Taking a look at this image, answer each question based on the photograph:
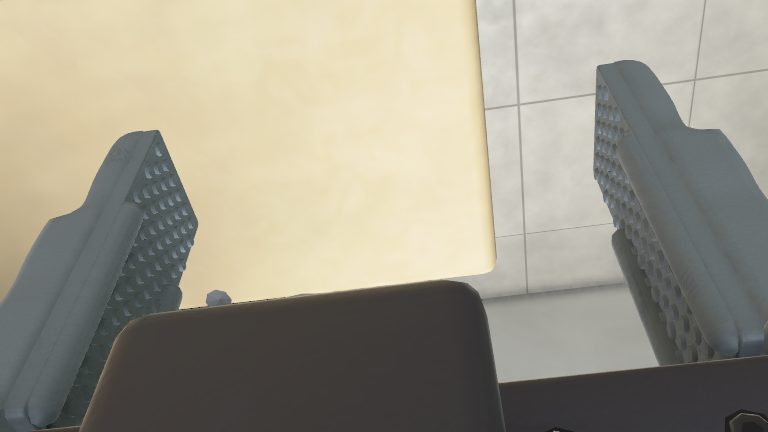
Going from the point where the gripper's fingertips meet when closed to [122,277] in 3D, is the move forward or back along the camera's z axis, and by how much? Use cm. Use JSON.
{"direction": "back", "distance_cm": 2.9}

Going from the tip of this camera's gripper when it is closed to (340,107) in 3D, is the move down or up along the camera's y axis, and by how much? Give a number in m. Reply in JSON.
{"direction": "up", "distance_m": 0.056}

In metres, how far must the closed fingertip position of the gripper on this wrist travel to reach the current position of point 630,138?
0.057

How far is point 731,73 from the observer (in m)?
1.371

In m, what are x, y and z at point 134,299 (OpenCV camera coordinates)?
(-0.047, 0.016, 0.132)

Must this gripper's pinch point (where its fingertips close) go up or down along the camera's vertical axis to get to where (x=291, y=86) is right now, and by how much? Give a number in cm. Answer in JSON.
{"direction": "up", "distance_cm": 6.8}

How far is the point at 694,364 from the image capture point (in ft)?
0.236

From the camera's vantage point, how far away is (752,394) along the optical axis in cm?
6.8

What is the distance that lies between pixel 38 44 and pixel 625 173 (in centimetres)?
40.2

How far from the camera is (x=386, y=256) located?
532mm

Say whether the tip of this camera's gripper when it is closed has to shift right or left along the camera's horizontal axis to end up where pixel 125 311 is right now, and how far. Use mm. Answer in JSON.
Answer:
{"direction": "left", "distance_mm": 47}

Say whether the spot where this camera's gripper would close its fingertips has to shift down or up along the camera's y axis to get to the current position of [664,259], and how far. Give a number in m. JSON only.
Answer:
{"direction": "down", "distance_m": 0.022}

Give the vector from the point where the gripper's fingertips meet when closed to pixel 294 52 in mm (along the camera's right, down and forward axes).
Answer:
(-55, -86, 269)

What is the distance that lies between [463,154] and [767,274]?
1.265ft

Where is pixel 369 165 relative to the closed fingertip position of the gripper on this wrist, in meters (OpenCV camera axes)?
(-0.009, -0.020, 0.322)

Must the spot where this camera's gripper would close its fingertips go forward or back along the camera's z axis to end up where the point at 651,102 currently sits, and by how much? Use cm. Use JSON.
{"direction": "back", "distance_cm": 2.9}

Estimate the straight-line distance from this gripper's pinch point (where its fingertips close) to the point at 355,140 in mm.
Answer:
312

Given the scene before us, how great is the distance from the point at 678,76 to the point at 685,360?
1.407m

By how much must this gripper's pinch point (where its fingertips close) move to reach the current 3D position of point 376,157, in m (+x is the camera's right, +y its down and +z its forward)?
(-0.005, -0.025, 0.318)

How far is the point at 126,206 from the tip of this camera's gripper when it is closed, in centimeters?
5.6
